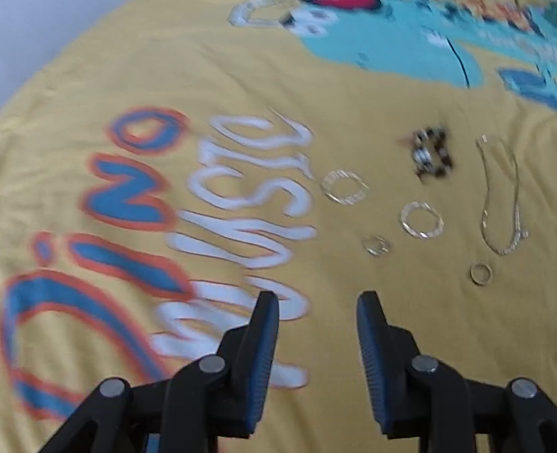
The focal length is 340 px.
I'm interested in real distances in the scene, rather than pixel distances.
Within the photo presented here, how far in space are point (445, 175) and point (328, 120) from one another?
0.146 m

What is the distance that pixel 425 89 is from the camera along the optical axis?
404 mm

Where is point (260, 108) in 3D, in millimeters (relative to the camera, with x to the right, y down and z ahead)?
(-23, -137, 375)

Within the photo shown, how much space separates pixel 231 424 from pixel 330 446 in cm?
14.6

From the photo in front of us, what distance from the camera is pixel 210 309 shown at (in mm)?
231

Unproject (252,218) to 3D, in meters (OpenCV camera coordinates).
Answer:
(-0.022, -0.006, 0.282)

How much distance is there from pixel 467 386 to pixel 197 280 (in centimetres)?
20.8

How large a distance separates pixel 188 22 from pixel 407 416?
0.714 meters

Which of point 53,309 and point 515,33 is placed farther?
point 515,33

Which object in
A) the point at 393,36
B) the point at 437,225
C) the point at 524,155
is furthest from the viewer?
the point at 393,36

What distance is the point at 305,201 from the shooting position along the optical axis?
297 mm

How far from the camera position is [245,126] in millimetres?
356

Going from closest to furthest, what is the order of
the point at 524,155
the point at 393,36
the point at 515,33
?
1. the point at 524,155
2. the point at 393,36
3. the point at 515,33

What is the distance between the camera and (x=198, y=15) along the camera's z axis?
0.603m

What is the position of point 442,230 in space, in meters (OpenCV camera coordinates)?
(0.149, 0.004, 0.279)

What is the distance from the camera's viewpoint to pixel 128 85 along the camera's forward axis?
1.409ft

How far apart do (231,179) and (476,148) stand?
0.922ft

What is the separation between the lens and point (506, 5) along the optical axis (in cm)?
74.7

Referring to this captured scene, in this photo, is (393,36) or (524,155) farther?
(393,36)

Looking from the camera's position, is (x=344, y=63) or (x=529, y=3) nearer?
(x=344, y=63)

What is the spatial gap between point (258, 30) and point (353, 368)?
1.804 ft

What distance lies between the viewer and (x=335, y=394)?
197 millimetres

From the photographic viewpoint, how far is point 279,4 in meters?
0.631
